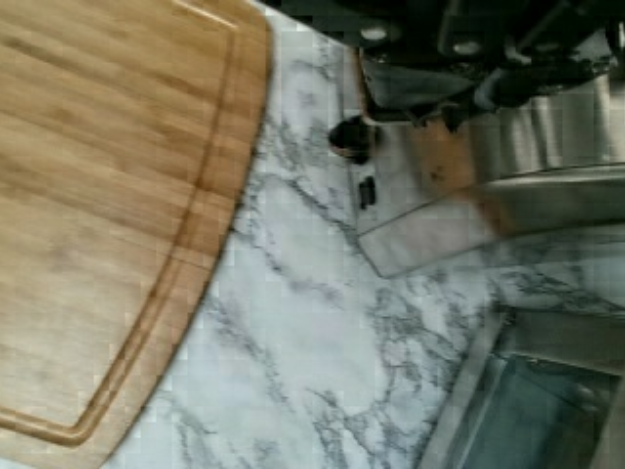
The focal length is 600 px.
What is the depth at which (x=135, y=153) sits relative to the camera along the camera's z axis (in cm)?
35.4

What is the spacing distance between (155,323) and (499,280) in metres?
0.228

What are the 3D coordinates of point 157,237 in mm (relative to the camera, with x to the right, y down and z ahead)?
(-89, 2, 350)

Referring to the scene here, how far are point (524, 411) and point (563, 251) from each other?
0.131 metres

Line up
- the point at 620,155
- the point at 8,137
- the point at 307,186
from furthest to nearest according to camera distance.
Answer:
1. the point at 307,186
2. the point at 8,137
3. the point at 620,155

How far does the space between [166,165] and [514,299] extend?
247 millimetres

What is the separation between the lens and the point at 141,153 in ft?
1.163

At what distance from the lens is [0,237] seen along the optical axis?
1.092ft

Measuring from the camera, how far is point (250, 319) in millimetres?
372

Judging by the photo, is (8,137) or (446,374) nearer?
(8,137)

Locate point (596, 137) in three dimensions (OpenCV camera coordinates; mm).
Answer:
(107, -36, 224)

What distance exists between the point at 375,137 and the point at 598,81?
0.401 ft

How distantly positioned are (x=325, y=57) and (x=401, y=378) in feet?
0.716

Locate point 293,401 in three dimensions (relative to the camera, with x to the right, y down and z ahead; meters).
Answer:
(-0.011, 0.102, 0.371)

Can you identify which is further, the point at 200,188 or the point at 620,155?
the point at 200,188

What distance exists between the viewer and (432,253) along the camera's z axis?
0.940 ft

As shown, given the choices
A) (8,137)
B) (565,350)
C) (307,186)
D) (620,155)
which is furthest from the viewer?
(307,186)

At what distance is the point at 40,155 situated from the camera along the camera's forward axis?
1.124 ft

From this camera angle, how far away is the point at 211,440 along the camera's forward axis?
358mm

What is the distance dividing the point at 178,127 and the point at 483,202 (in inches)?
7.83

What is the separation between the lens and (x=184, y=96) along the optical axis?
364 mm

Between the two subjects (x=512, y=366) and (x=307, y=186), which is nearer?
(x=512, y=366)

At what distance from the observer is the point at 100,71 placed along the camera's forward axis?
13.98 inches
